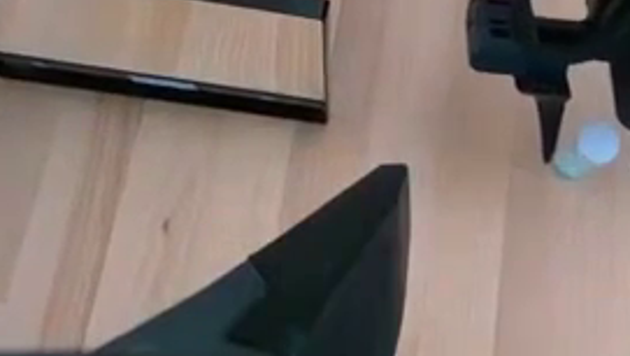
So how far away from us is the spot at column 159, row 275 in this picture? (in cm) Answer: 47.8 cm
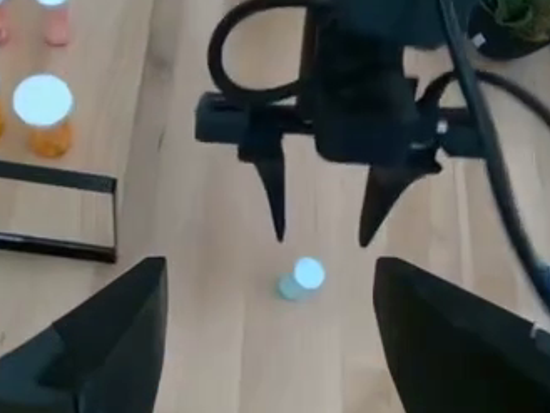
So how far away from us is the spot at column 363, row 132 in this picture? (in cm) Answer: 28.6 cm
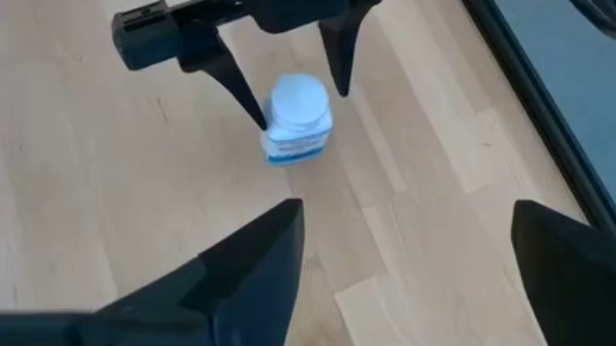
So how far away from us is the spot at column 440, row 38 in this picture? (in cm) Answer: 43.8 cm
